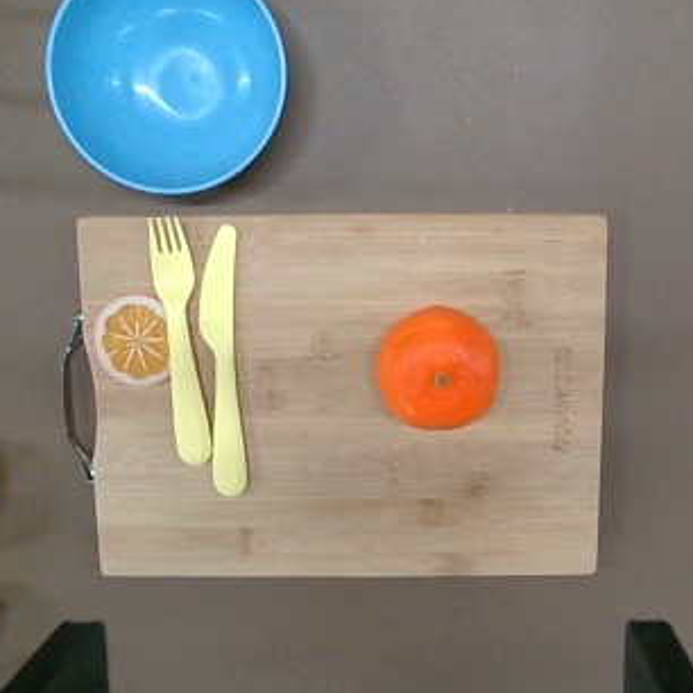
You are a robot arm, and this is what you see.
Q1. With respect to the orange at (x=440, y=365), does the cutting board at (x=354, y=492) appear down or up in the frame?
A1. Down.

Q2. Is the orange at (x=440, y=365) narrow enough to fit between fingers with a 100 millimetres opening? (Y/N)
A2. Y.

